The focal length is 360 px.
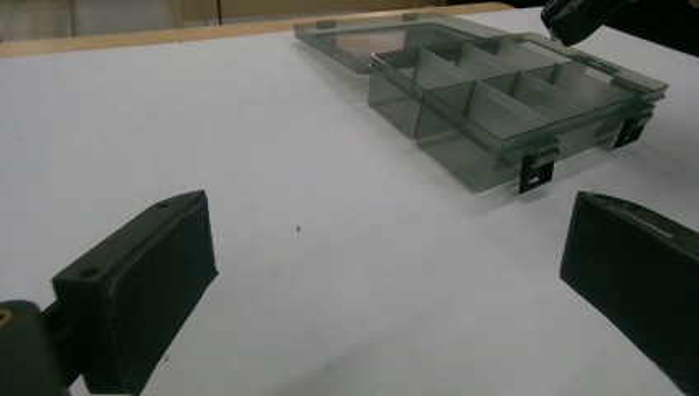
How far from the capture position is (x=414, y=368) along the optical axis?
14.2 centimetres

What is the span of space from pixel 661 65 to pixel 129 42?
2.037ft

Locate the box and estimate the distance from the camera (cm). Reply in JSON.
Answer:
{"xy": [495, 165], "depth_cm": 20.6}

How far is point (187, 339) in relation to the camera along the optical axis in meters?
0.144

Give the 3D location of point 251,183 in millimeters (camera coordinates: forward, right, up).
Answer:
(213, -58, 9)

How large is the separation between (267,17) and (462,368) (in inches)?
65.15

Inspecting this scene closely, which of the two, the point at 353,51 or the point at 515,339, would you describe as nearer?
the point at 515,339

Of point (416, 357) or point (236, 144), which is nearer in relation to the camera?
point (416, 357)

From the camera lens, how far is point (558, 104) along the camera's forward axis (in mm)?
255

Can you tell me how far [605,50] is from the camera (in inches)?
18.11

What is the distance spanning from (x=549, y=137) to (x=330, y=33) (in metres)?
0.278

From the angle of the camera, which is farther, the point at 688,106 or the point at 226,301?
the point at 688,106

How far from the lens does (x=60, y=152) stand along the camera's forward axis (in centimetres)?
21.8

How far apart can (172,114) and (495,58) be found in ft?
0.835

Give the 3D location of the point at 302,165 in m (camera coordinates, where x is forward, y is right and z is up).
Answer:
(0.230, -0.030, 0.021)

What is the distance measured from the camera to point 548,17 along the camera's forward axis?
0.735 ft

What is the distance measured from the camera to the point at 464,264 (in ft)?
0.600

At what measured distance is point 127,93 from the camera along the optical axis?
0.905 ft
